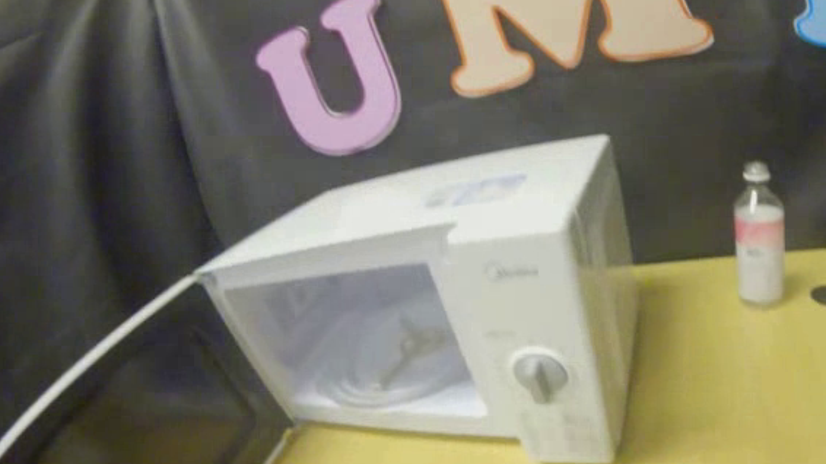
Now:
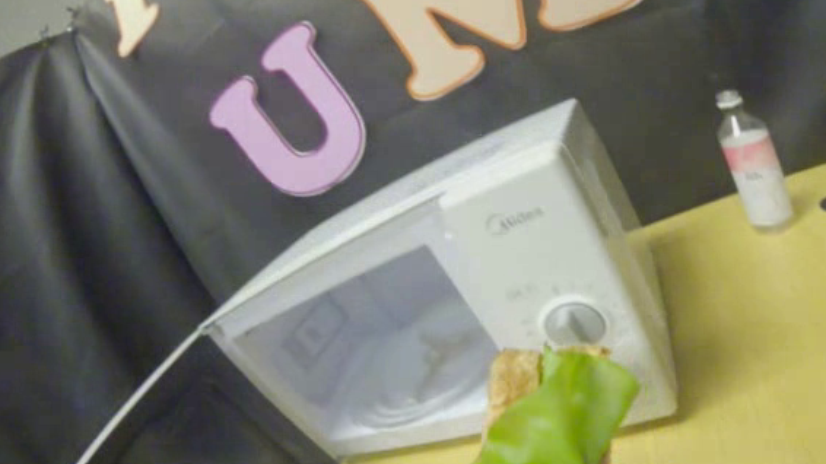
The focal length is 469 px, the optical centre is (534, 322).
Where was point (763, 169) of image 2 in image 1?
[766, 248]
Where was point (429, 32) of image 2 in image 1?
[489, 30]
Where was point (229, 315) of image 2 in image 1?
[226, 270]
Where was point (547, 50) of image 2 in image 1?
[598, 76]
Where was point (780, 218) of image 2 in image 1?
[767, 297]
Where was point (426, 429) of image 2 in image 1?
[385, 417]
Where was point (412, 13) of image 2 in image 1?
[477, 7]
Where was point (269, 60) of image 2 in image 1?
[328, 18]
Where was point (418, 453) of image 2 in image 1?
[372, 434]
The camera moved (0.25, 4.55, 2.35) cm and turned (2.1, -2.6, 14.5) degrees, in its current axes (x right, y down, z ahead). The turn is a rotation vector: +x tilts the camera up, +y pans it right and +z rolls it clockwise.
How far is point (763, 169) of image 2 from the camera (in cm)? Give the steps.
Match in image 1: (766, 248)
Lens distortion: too large to triangulate
Depth by eye ~ 45.0 cm
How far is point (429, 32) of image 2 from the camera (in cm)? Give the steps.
Match in image 1: (489, 30)
Lens distortion: too large to triangulate
Depth by eye ~ 52.2 cm
